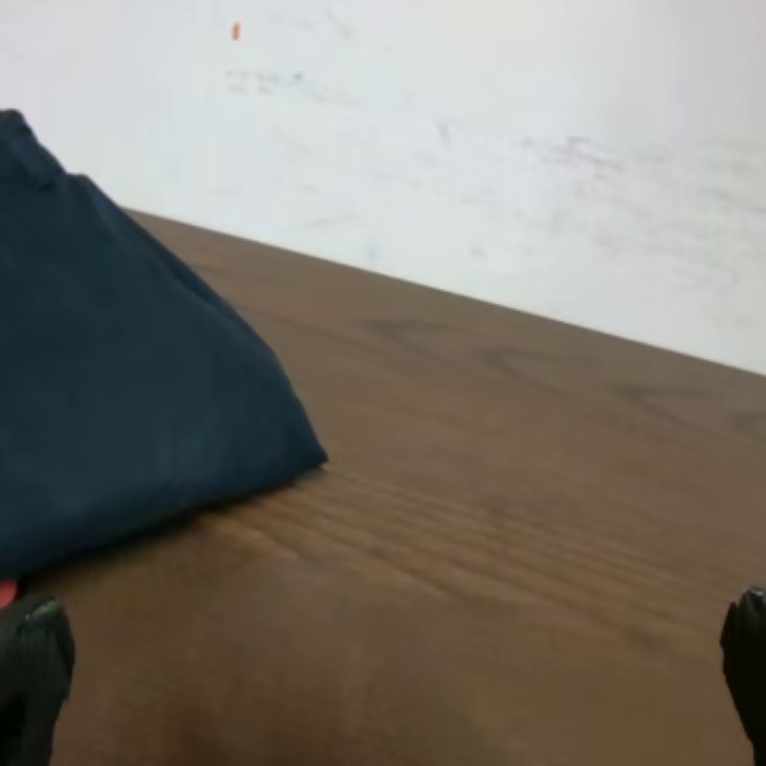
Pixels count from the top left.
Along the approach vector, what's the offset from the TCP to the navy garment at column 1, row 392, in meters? About 0.153 m.
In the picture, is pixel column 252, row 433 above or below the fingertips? Pixel column 252, row 433 appears above the fingertips in the picture.
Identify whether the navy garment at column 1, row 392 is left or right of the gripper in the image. Left, I think.
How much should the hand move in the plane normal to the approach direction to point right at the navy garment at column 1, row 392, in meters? It's 0.145 m left and 0.041 m down in the gripper's frame.
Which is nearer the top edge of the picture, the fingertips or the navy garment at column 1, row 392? The navy garment at column 1, row 392 is nearer the top of the picture than the fingertips.
